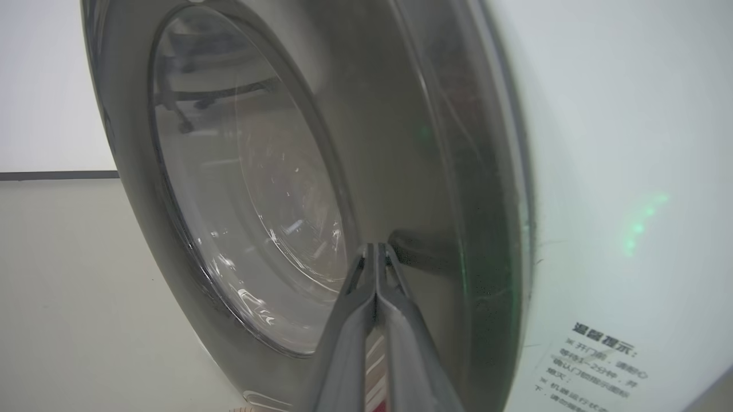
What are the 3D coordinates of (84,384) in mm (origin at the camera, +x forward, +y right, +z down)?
(535, -558, 357)

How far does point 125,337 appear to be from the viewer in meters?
0.641

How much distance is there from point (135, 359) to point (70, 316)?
0.859 feet

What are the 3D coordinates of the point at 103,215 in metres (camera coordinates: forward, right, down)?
(1.063, -1.003, 0.034)

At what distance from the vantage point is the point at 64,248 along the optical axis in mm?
908

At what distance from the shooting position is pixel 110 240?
3.128ft

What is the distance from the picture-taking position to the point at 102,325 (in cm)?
66.4

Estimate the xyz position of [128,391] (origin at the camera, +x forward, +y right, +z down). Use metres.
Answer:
(0.535, -0.462, 0.364)

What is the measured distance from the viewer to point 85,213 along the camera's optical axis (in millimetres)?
1040

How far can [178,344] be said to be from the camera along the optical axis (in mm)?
638

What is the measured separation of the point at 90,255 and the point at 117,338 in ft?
1.437

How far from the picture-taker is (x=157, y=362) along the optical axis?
59.6cm

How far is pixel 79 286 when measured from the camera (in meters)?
0.770

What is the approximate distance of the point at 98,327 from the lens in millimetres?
658
